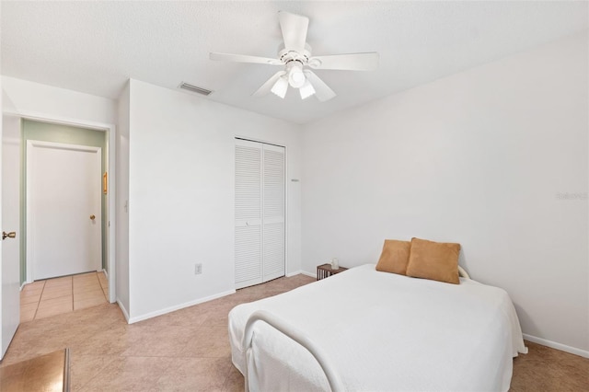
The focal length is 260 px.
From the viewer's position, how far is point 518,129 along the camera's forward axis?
217cm

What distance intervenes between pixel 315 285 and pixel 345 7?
80.4 inches

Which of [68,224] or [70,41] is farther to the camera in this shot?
[68,224]

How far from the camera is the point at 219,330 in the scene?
7.72ft

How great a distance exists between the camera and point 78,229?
13.6 ft

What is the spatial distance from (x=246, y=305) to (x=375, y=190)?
207 centimetres

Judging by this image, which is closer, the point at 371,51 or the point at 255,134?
the point at 371,51

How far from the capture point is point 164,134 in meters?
2.74

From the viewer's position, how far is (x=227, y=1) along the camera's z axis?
1.56m

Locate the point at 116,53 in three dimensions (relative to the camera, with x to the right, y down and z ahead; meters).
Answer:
(-1.46, -1.16, 2.09)

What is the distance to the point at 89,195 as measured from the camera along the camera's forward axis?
4.25 metres

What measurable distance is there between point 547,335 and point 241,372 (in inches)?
95.1

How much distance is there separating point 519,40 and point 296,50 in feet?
5.82

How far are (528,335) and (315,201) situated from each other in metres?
2.66

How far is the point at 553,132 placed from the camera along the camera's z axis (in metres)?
2.02

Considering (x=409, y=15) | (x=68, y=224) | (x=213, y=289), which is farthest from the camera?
(x=68, y=224)

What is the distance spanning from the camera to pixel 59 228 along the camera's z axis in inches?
157

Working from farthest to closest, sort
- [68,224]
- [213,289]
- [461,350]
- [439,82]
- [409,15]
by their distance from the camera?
1. [68,224]
2. [213,289]
3. [439,82]
4. [409,15]
5. [461,350]

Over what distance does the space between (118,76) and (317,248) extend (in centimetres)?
317

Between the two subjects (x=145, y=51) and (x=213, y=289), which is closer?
(x=145, y=51)

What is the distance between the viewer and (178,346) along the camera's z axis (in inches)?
82.7

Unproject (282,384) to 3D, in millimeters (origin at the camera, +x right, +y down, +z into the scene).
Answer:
(-60, 912, 1239)

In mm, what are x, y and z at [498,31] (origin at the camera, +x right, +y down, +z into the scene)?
(1494, -1204, 1874)
